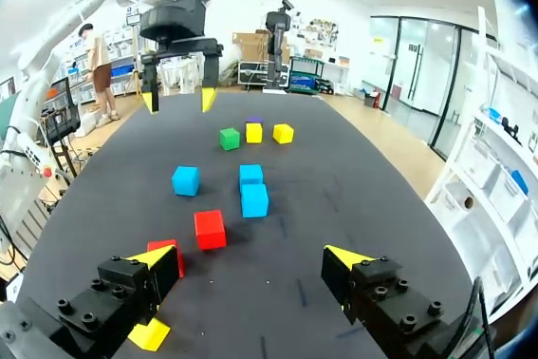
How far off is the red cube @ (210,229) from the yellow cube @ (149,334)? (Unit: inches)
4.8
